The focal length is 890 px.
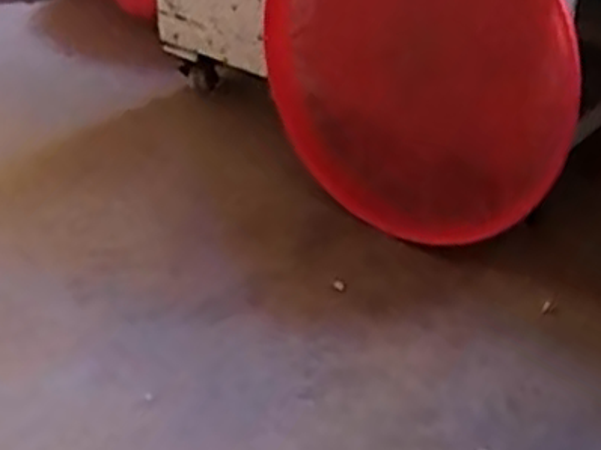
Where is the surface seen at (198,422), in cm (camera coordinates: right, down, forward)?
(-11.0, 21.3, 99.4)

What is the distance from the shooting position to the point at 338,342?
3.561 ft

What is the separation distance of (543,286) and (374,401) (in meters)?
0.326

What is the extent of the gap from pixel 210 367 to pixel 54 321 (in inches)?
8.14

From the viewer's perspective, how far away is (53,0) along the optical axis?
209.0 centimetres

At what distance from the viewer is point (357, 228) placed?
1.290 metres

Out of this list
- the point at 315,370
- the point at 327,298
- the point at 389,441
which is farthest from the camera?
the point at 327,298

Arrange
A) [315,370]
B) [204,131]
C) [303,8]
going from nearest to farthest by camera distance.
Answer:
[315,370] → [303,8] → [204,131]

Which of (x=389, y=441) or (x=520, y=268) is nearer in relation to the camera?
(x=389, y=441)

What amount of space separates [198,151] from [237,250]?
0.284 m

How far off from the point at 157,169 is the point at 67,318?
0.444 meters

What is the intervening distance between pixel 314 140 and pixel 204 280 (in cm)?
27.9

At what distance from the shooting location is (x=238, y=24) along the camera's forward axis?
1451 millimetres

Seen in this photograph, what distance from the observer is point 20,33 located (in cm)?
207.3

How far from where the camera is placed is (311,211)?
1.368m

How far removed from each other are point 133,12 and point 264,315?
104.4cm

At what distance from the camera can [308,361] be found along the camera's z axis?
106.4cm

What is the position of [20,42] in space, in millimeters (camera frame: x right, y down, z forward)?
(-636, -416, 2065)

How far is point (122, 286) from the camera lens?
124.0 cm

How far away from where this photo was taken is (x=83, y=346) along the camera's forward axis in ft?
3.641

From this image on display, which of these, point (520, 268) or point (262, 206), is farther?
point (262, 206)

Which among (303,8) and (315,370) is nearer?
(315,370)

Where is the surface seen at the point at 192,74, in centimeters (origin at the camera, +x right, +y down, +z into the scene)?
(-20.1, -28.0, 165.9)
